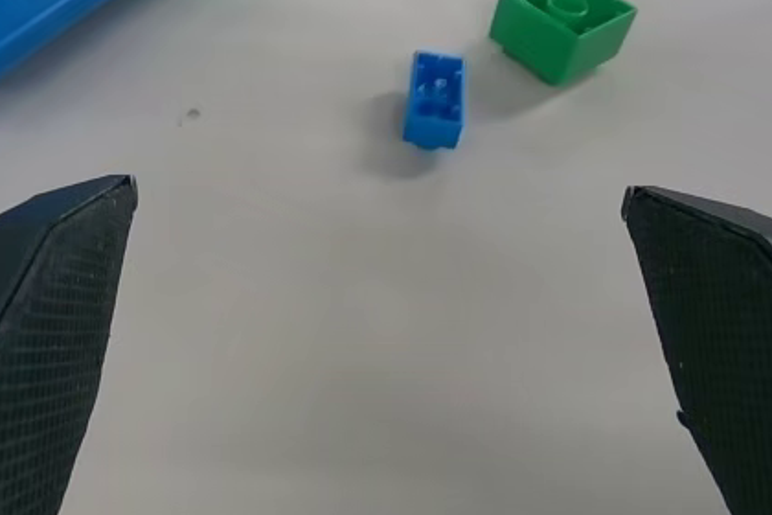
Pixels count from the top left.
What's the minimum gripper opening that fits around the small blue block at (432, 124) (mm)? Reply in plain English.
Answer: Looks like 15 millimetres.
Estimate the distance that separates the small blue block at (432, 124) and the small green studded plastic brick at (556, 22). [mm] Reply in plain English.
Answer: Best guess: 54 millimetres.
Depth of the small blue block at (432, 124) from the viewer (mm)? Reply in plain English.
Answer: Estimated at 197 millimetres.
